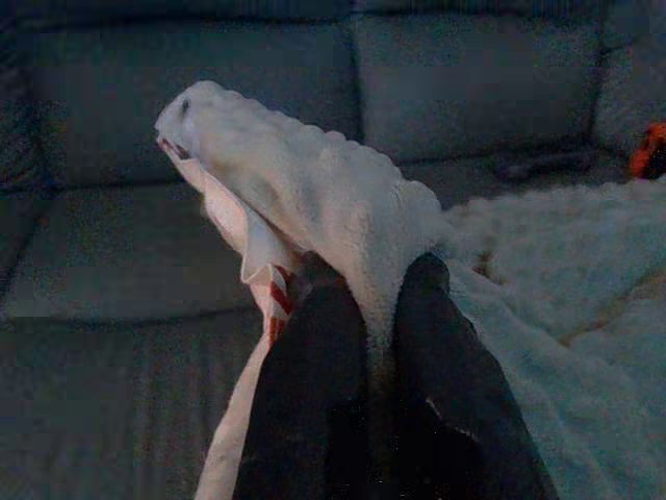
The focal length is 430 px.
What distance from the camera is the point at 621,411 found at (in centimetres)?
8.7

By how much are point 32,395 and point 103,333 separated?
0.281 feet

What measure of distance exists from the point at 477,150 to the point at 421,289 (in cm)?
84.1

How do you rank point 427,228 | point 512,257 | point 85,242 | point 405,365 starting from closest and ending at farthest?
point 405,365, point 427,228, point 512,257, point 85,242

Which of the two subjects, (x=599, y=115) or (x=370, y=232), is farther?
(x=599, y=115)

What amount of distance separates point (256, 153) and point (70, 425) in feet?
1.241

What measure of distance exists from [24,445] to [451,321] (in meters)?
0.436

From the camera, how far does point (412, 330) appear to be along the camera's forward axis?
0.065 metres

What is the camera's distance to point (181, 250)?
0.561m

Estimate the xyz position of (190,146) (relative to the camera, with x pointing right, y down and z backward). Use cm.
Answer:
(-5.4, -3.8, -15.6)

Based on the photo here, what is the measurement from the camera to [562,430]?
0.079 meters

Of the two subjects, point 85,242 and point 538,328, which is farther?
point 85,242

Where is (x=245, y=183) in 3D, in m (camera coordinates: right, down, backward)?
(-0.027, -0.019, -0.121)

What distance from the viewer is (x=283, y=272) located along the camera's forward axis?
0.308 ft

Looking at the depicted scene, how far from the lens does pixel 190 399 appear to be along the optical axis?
1.306ft

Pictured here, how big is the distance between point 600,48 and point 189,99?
3.210 feet

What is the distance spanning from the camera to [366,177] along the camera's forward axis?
101 mm

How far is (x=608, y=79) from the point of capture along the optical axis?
885mm

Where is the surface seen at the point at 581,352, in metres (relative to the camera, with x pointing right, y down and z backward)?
(0.059, 0.025, -0.102)

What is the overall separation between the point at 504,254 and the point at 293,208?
7.2cm

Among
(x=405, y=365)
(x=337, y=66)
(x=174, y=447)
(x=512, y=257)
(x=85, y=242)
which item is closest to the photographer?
(x=405, y=365)

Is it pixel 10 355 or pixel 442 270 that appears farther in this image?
pixel 10 355

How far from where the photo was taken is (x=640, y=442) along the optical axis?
82 mm
